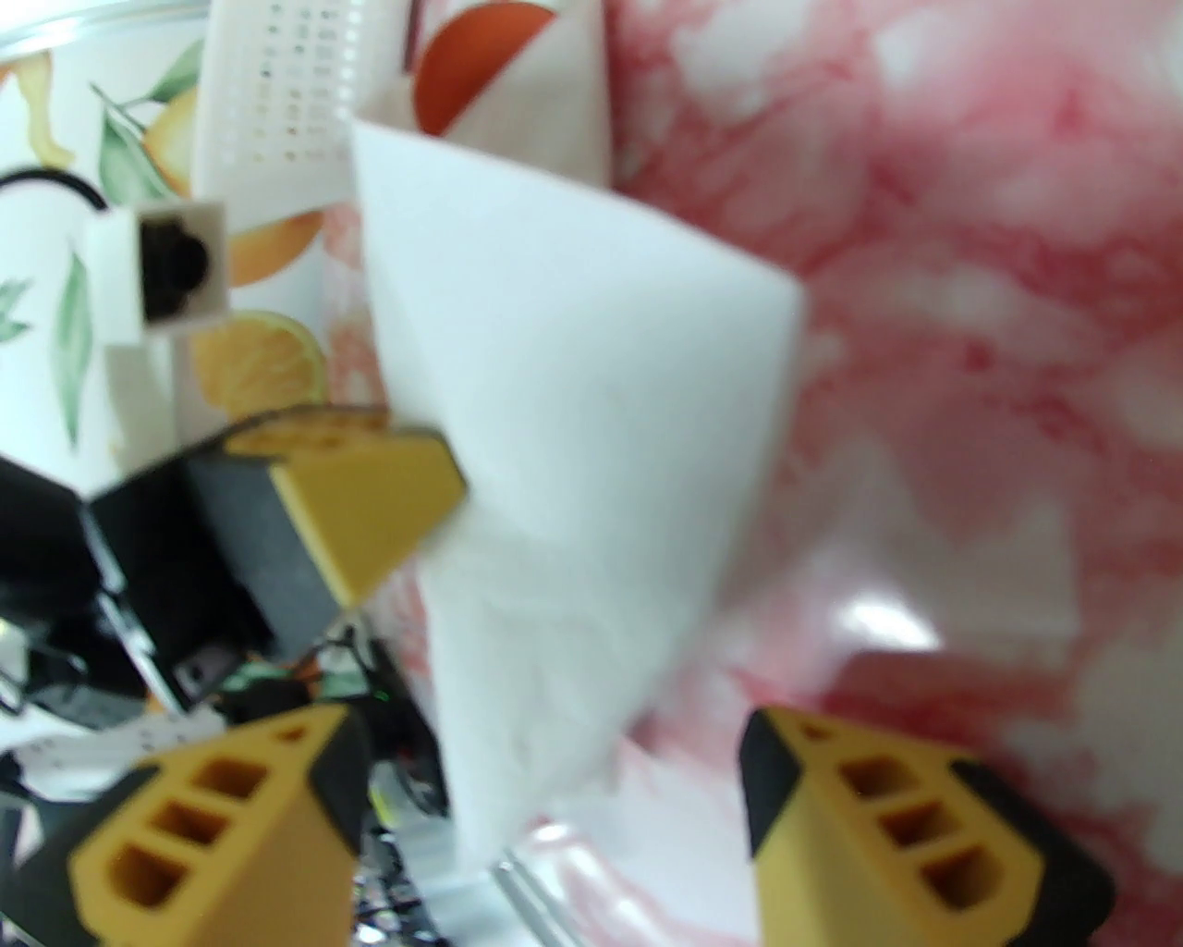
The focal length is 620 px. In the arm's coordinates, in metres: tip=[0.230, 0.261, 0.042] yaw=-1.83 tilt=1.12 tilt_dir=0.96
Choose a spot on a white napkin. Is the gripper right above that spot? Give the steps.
White napkin: at (597, 356)
Where the gripper would land: (750, 684)
Error right in the image: about -0.008 m
Error up in the image: about 0.061 m
Image right, in the arm's axes = (cos(yaw), sin(yaw)) = (cos(-1.83), sin(-1.83)) = (-0.256, -0.967)
Image up, in the arm's axes = (-sin(yaw), cos(yaw)) = (0.967, -0.256)
Move = error right * image right + error up * image up = -0.008 * (-0.256, -0.967) + 0.061 * (0.967, -0.256) = (0.061, -0.008) m
Goal = tip + move = (0.230, 0.261) + (0.061, -0.008) = (0.291, 0.253) m
Distance to move = sqrt(0.061^2 + (-0.008)^2) = 0.062 m
Lined up (within 0.02 m)? 0.062 >= 0.02, so no
